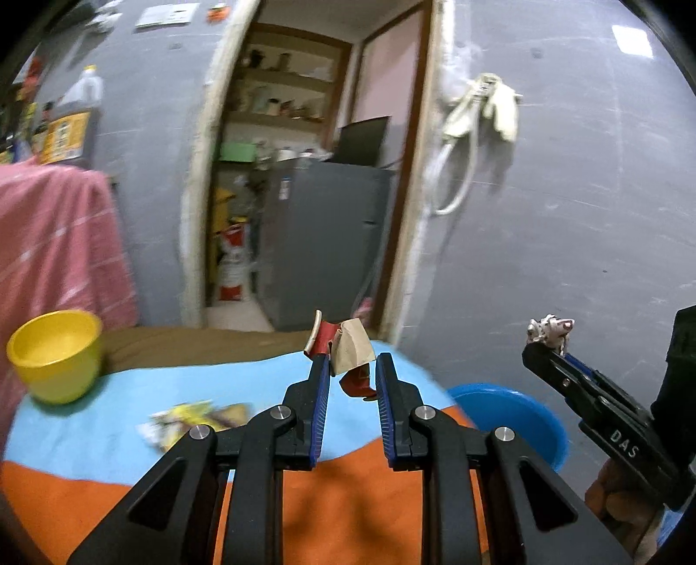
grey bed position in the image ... no grey bed in view
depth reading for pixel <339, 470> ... 188 millimetres
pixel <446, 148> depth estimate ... 688 millimetres
